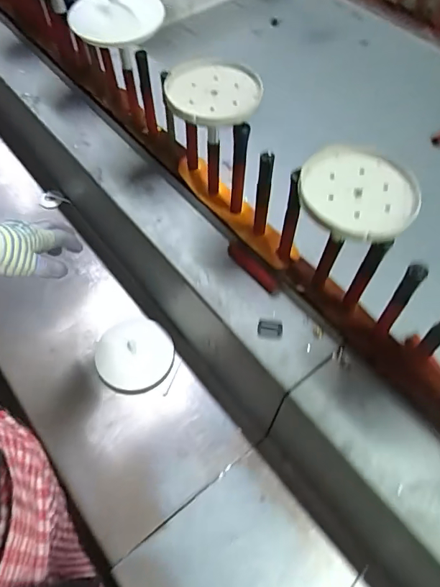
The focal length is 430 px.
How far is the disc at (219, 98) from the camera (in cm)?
49.8
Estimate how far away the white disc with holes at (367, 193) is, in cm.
40.3
